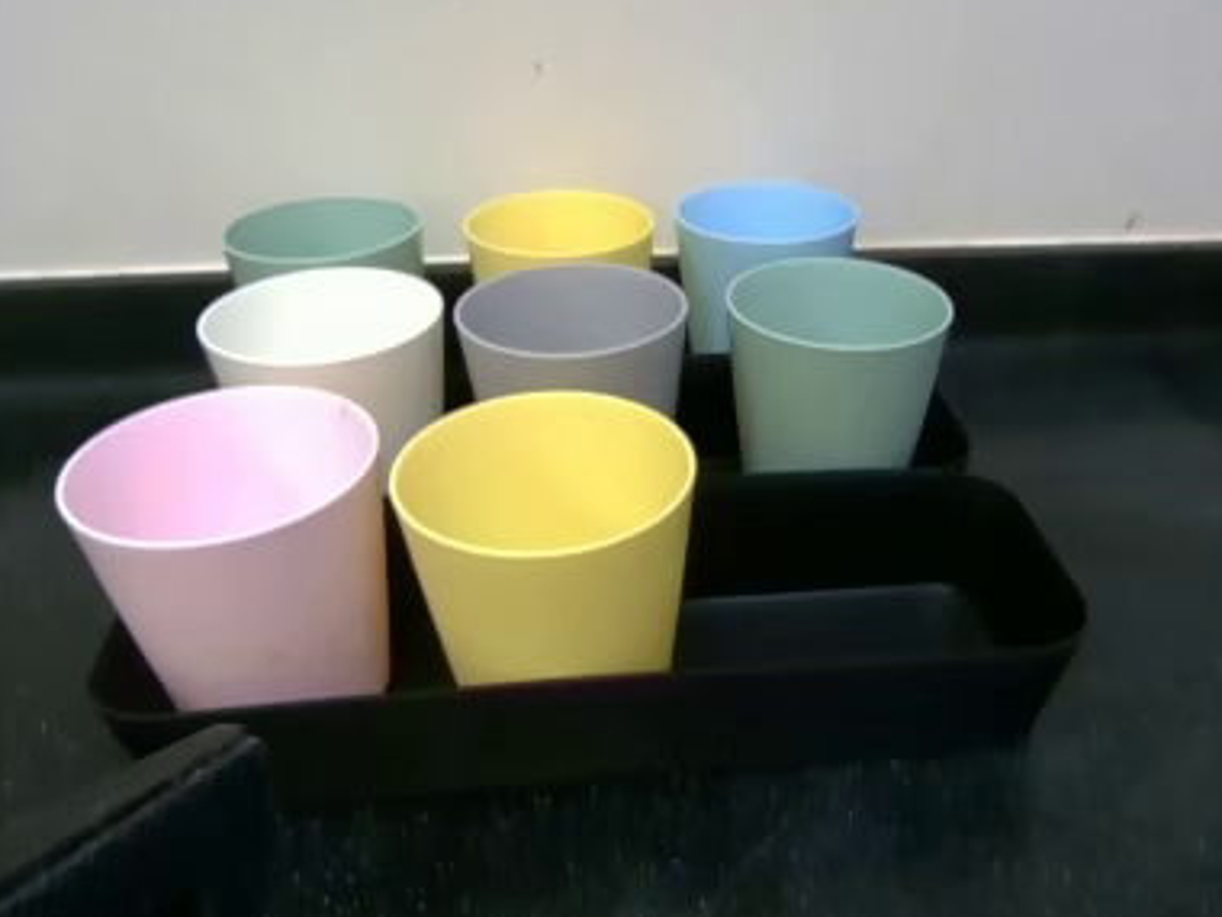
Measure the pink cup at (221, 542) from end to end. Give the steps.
Real span ≈ 8.7 cm
Edge pixels: (218, 391), (225, 706)
Apparent span = √((225 - 218)² + (706 - 391)²) = 315 px
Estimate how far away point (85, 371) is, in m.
0.49
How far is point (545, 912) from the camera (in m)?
0.26
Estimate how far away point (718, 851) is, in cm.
27.2
